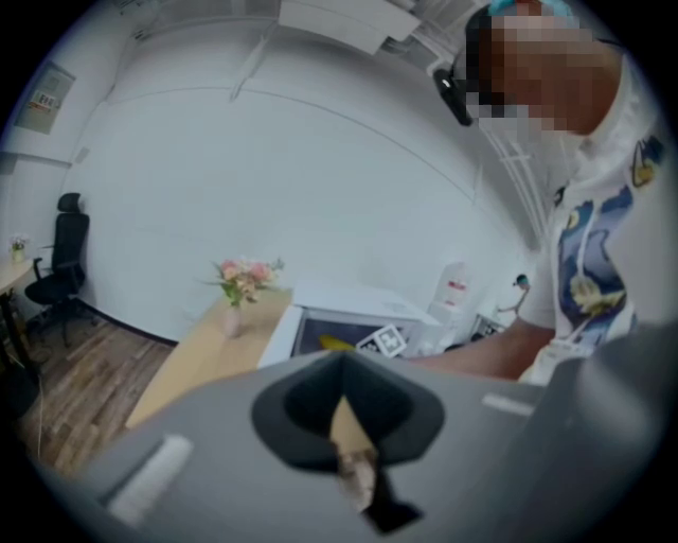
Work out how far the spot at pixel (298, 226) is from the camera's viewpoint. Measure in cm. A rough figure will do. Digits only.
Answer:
103
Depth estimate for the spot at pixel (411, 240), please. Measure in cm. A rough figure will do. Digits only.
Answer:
137
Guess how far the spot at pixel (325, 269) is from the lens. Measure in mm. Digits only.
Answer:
1166
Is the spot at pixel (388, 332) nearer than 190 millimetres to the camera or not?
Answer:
no
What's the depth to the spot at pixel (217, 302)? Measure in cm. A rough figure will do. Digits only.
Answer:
65
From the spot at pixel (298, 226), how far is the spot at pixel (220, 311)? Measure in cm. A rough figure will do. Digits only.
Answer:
69
